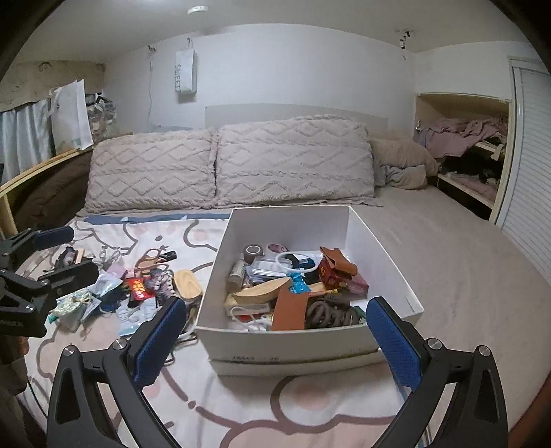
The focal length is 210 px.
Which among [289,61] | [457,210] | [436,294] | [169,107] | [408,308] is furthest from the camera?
[169,107]

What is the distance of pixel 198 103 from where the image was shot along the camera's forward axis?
3.439 feet

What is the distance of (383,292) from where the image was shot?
0.985 ft

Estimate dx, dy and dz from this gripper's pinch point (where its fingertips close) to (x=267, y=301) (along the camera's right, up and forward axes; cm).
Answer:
(-1.6, -6.1, 18.6)

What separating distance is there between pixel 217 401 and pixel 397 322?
0.251m

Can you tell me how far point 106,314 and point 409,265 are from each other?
2.289ft

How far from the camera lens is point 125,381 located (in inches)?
1.69

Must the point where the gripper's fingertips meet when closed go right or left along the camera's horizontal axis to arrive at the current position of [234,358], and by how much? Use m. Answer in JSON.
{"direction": "left", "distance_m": 0.052}

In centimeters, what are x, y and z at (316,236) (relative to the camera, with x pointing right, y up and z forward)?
(9.0, 0.2, 48.5)

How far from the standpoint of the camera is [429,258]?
1.554ft

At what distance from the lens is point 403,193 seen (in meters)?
0.907

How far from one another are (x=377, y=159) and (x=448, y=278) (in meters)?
0.737

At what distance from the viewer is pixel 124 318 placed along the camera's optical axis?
0.962 ft

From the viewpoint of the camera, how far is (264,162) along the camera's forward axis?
0.795m

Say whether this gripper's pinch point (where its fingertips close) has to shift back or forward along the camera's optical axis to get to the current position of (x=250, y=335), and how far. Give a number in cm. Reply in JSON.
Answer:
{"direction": "forward", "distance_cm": 6.1}

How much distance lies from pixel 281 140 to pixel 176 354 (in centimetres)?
81.0

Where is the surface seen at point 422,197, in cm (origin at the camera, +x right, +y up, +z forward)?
(70.9, 19.2, 85.3)

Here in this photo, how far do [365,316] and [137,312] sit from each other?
1.311 feet

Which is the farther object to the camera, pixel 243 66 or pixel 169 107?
pixel 169 107

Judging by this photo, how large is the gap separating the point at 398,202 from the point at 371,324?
2.871 feet

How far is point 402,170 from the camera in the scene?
94.6 cm

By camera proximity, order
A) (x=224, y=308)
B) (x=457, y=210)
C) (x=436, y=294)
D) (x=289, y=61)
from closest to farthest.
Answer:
(x=224, y=308) → (x=436, y=294) → (x=457, y=210) → (x=289, y=61)

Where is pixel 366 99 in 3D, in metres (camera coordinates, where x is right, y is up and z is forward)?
(0.572, 0.882, 1.061)

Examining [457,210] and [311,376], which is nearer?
[311,376]

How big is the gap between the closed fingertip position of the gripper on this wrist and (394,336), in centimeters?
7.4

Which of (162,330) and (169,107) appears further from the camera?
(169,107)

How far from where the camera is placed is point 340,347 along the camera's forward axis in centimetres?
20.9
